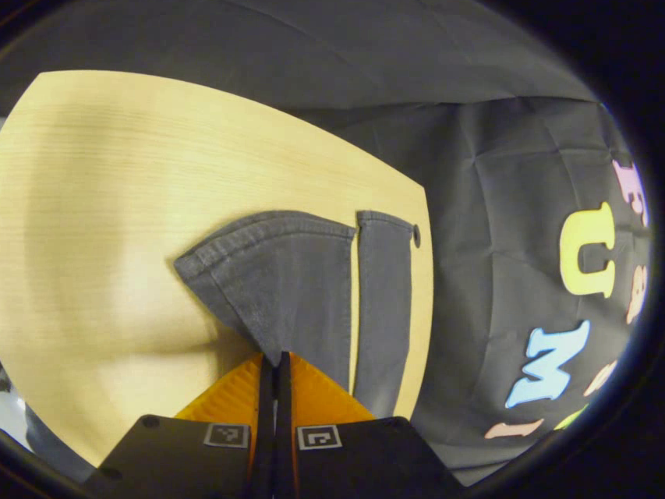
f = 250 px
i need the depth for the light wooden table at [100, 222]
Give it in mm. No need to be exact. Say it as you would aloud.

one hundred twenty-three millimetres

i need the depth for the stitched cuff at [264, 234]
Give it in mm. No need to be exact. Say it as you would aloud.

two hundred twenty-three millimetres

i need the depth for the point at [143, 97]
Give it in mm. No need to be exact. Say it as you would aloud.

one hundred forty-one millimetres

i need the depth for the point at [161, 256]
Give it in mm. No need to be exact. Say it as you would aloud.

one hundred sixty-one millimetres

i need the depth for the dark grey jeans at [303, 292]
Give it in mm. No need to be exact. Say it as you would aloud.

two hundred seventy millimetres

